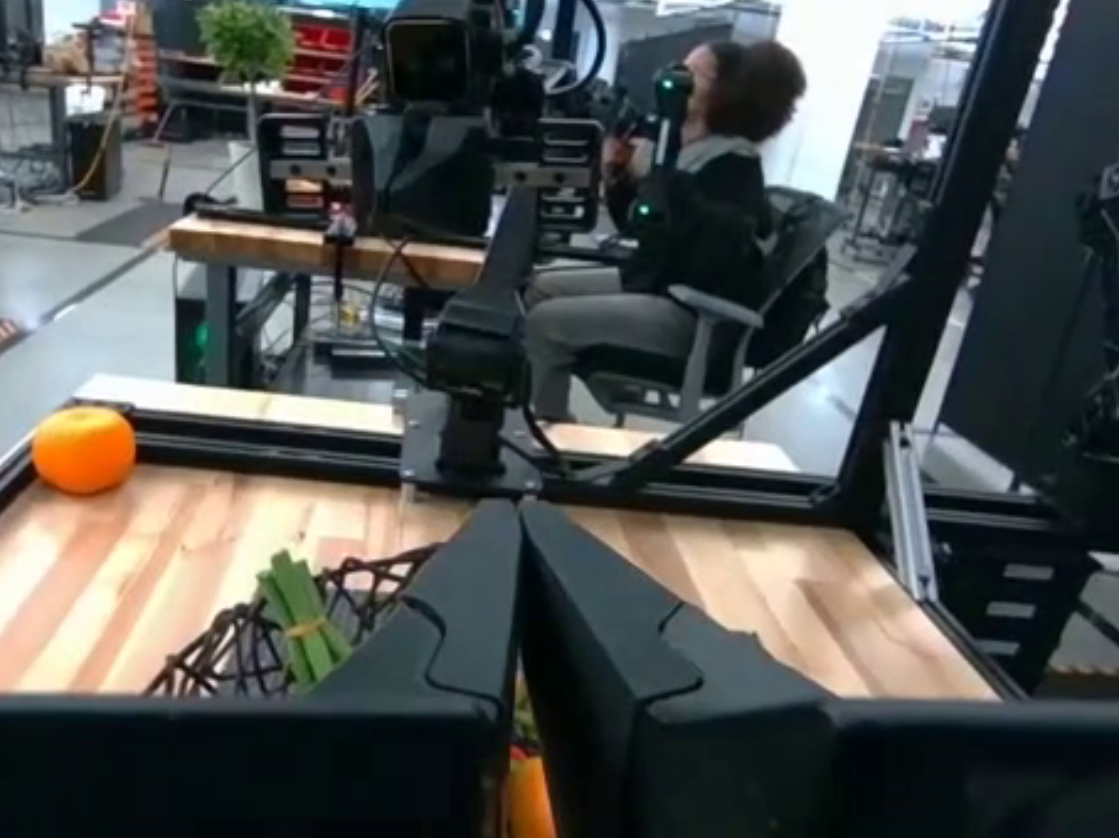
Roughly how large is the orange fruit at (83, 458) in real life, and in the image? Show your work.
Actual size ~ 7.0 cm
Edge pixels: (83, 407), (83, 494)
Size in pixels = 494 - 407 = 87 px
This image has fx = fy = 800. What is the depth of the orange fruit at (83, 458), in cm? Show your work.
Distance from the camera = focal length * actual size / size in pixels = 800 * 7.0 / 87 = 64.4 cm
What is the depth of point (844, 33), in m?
4.689
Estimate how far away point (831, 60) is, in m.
4.750
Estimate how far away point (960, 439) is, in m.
3.179
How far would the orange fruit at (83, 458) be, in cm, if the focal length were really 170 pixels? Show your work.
Distance from the camera = focal length * actual size / size in pixels = 170 * 7.0 / 87 = 13.7 cm
